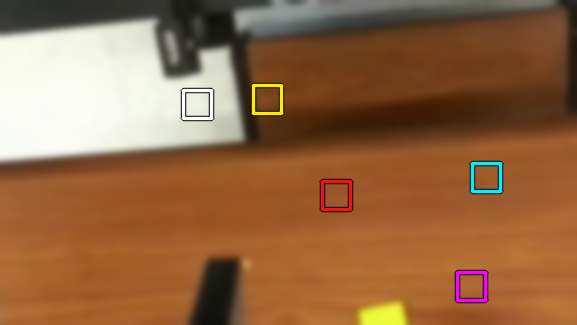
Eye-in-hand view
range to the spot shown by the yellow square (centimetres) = 119.5
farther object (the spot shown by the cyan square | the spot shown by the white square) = spot shown by the white square
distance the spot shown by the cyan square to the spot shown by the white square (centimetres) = 94.5
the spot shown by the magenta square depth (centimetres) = 48.8
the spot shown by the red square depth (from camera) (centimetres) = 48.2
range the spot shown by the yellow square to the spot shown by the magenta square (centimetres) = 74.5
